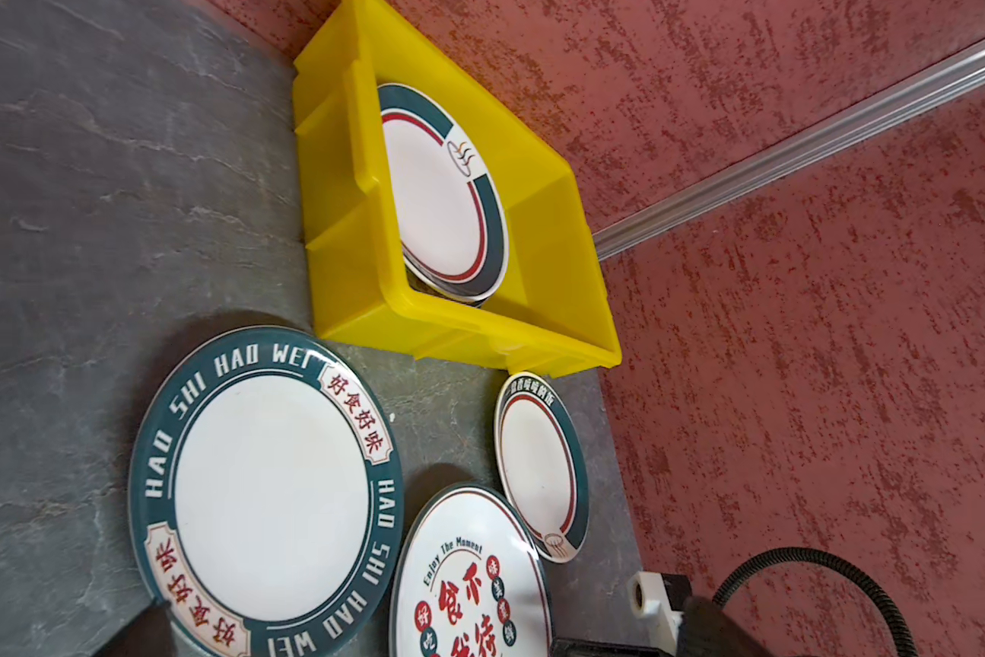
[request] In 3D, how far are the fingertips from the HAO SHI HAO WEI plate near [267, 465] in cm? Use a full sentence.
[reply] The gap between the jaw tips and the HAO SHI HAO WEI plate near [267, 465] is about 23.8 centimeters.
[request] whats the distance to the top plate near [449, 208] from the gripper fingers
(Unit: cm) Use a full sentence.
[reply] The gap from the gripper tips to the top plate near [449, 208] is around 39.8 centimeters.
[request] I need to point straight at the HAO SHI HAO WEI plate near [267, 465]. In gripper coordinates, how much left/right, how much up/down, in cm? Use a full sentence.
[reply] To center the HAO SHI HAO WEI plate near [267, 465] on the tool axis, the gripper moves 9.7 centimeters left and 11.8 centimeters down.
